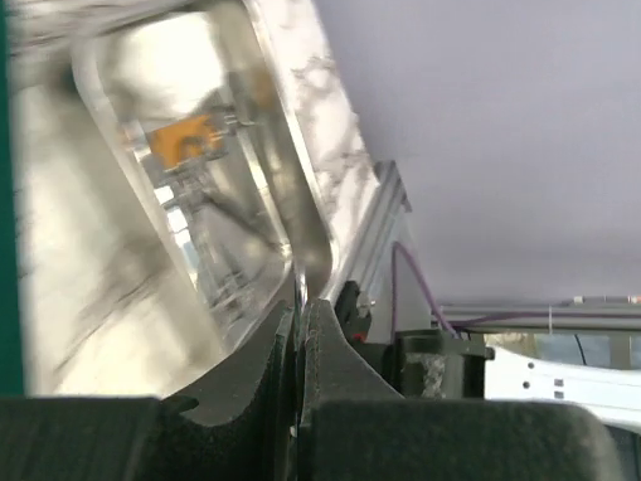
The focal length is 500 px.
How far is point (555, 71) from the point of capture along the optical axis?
523 millimetres

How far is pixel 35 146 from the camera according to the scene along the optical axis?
9.52 inches

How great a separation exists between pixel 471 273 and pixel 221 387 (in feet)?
2.426

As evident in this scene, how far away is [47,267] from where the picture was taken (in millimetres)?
244

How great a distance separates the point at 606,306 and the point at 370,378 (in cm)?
75.3

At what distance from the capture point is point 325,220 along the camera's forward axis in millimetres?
424

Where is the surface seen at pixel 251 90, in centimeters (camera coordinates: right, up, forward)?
(-5.3, 11.4, 37.7)

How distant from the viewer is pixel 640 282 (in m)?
0.682

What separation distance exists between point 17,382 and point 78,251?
0.230 feet

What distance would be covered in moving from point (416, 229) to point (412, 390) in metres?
0.366

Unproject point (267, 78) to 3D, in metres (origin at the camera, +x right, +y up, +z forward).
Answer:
(-0.039, 0.120, 0.368)

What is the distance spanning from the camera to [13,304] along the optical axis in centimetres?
22.5

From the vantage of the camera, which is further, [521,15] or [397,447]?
[521,15]

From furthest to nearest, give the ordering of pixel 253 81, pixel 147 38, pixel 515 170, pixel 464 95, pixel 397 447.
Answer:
pixel 515 170 → pixel 464 95 → pixel 253 81 → pixel 147 38 → pixel 397 447

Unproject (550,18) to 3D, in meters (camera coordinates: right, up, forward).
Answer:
(0.229, 0.221, 0.489)

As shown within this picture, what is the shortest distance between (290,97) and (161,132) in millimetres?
180

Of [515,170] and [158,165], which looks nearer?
[158,165]

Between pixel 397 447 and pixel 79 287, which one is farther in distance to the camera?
pixel 79 287

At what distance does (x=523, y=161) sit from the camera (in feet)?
2.003

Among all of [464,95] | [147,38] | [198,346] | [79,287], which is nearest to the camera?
[79,287]

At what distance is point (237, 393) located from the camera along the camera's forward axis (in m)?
0.078

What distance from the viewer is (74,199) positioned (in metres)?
0.260

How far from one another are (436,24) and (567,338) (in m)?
0.522
